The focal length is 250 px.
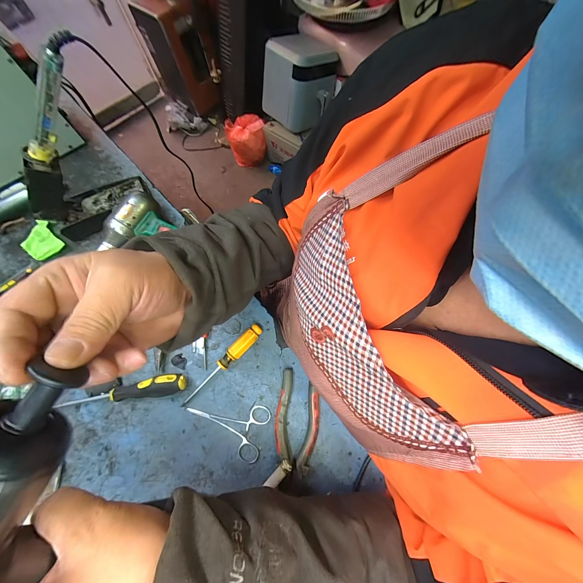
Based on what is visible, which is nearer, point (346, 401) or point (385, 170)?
point (385, 170)

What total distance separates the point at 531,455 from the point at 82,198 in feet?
2.24

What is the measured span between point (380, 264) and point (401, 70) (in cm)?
13.7

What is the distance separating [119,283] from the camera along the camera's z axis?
0.555ft

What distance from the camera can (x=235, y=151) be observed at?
1562mm

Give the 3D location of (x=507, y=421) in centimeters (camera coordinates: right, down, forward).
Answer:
(12.5, 7.5, 14.5)

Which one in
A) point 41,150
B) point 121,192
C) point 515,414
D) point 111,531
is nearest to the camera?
point 515,414

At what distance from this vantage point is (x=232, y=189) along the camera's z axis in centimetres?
158.9

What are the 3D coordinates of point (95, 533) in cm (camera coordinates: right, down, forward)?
(-12.8, 15.7, 16.4)

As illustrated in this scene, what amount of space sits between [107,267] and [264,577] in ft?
0.76

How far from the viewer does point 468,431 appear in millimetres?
160

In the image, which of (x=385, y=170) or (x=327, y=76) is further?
(x=327, y=76)

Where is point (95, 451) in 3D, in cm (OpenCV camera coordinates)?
(-27.0, 22.1, 34.6)

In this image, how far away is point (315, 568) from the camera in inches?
7.20

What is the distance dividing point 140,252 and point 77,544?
7.81 inches

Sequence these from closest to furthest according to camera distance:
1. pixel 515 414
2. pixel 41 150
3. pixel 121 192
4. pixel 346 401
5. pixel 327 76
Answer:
1. pixel 515 414
2. pixel 346 401
3. pixel 41 150
4. pixel 121 192
5. pixel 327 76

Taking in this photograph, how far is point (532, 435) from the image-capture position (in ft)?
0.45

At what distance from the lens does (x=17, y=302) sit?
14.8 centimetres

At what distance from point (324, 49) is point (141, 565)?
76.72 inches

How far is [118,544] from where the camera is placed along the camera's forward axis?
16.2 centimetres

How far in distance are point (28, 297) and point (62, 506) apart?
0.470 ft

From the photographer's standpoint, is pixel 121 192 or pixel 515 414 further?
pixel 121 192

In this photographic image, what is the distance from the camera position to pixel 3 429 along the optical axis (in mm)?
131
